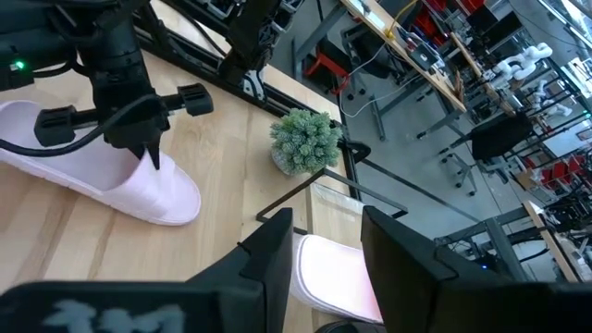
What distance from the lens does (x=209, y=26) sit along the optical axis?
70.5cm

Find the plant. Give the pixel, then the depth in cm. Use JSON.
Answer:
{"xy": [304, 139], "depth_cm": 55.1}

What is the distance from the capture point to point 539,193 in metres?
4.21

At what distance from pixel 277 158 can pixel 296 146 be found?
2.95 inches

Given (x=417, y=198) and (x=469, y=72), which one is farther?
(x=469, y=72)

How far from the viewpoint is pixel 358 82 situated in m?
3.32

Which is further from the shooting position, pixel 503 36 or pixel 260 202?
pixel 503 36

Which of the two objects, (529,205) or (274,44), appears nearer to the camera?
(274,44)

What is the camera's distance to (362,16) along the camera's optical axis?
206.6 centimetres

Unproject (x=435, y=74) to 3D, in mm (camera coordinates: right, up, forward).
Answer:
(1249, 840, 2671)

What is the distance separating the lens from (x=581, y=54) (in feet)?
13.73

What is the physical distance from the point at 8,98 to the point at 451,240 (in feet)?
10.04

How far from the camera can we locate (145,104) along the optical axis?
29.2cm

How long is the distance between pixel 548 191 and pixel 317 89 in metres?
3.81

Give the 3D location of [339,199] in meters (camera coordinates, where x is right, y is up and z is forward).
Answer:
(0.069, -0.049, 0.472)

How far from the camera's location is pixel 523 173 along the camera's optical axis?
4.34m

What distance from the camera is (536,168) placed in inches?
166.80

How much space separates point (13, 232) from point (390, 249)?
0.41 m
